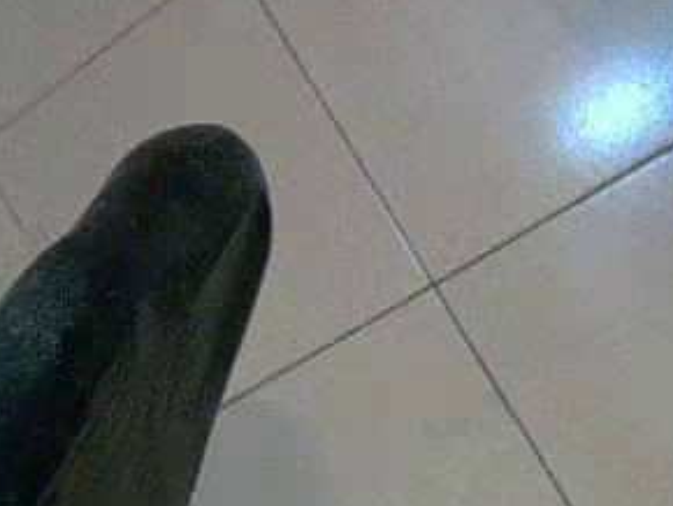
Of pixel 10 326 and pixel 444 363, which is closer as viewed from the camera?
pixel 10 326

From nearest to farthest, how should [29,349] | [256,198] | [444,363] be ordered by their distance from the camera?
1. [29,349]
2. [256,198]
3. [444,363]

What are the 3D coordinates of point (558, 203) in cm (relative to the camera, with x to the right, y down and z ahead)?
(15.4, -3.5, 63.4)

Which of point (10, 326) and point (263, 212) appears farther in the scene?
point (263, 212)

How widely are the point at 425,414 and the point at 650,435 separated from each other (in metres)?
0.169

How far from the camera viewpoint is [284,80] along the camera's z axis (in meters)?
0.699

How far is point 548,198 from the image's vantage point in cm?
63.9

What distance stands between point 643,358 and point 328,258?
0.246 m

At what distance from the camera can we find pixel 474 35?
2.075ft

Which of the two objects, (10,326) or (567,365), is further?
(567,365)

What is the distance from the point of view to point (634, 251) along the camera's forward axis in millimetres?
634

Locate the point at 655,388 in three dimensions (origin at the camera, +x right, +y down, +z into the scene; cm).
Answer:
(22.7, 9.8, 64.7)

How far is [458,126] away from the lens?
653 millimetres

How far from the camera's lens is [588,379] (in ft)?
2.187

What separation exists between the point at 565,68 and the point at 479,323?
201 mm

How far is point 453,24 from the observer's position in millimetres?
636

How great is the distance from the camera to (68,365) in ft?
0.221

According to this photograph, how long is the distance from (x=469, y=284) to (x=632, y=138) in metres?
0.163

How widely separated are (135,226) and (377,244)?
0.623 m

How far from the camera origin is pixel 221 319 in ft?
0.307

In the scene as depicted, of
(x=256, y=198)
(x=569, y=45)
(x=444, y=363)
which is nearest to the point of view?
(x=256, y=198)

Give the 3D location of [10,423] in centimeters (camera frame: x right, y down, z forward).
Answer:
(-2.0, 1.1, 6.4)
